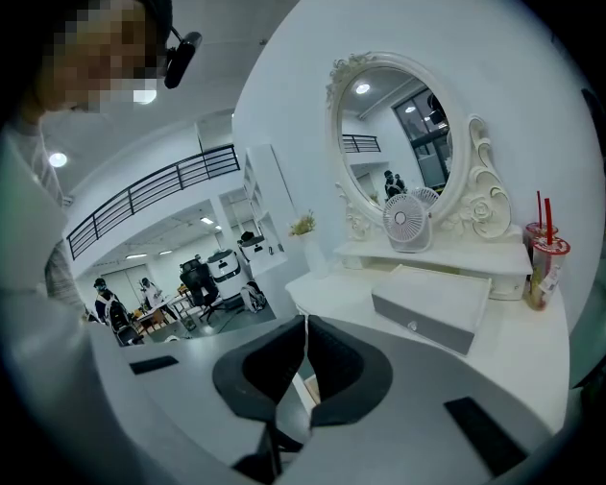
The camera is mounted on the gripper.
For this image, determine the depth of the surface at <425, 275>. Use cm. 28.8
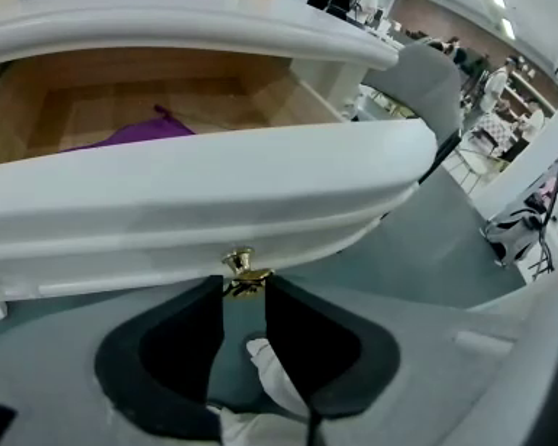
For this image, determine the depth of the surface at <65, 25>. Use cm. 6.0
